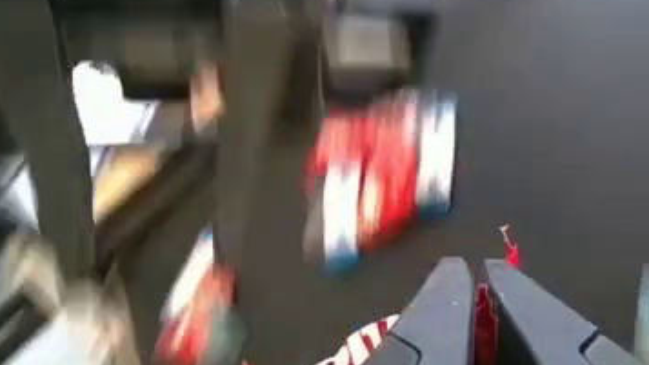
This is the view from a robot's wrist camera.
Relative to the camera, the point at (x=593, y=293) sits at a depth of 38.4 cm.
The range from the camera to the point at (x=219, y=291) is 59.3 cm.
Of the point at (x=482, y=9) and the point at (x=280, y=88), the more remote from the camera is the point at (x=482, y=9).
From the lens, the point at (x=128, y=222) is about 74.0 cm away.
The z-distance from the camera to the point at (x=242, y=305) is 58.0 cm.
